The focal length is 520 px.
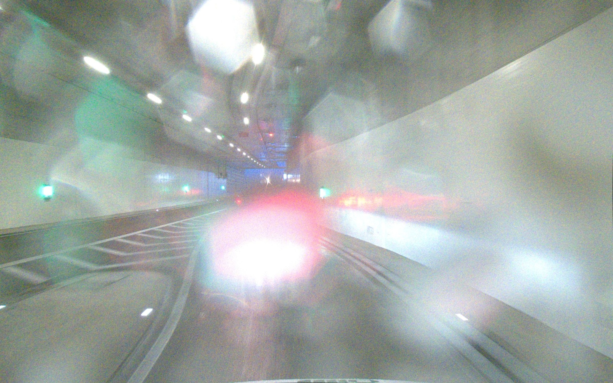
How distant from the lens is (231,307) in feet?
22.5

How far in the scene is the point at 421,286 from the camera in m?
8.19

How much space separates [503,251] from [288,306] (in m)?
3.00

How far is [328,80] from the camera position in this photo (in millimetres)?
18067

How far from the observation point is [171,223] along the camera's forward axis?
22488 millimetres

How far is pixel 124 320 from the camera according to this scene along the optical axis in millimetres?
5950

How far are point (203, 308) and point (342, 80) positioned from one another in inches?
473

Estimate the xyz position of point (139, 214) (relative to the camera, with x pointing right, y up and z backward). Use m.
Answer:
(-9.92, -1.44, -29.72)

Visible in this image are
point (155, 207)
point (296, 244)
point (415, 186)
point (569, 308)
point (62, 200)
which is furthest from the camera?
point (155, 207)

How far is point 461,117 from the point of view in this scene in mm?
8402

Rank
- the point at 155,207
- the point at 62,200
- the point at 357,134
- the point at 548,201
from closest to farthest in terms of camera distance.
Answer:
the point at 548,201 → the point at 357,134 → the point at 62,200 → the point at 155,207

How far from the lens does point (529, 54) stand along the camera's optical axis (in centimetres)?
622

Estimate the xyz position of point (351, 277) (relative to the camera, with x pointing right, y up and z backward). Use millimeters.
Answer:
(717, -1516, -9177)

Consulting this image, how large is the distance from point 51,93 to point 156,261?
11983 mm

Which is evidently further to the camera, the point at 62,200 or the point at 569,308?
the point at 62,200

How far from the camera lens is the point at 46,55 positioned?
14.1 meters

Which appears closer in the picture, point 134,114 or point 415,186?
point 415,186

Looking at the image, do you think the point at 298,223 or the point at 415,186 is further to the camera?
the point at 298,223

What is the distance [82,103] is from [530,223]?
2041cm

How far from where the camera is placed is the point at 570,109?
212 inches

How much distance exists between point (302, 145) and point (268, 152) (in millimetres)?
25038

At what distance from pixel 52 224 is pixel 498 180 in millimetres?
18916

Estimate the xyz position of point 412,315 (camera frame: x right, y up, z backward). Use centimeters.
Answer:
(129, -154, -655)
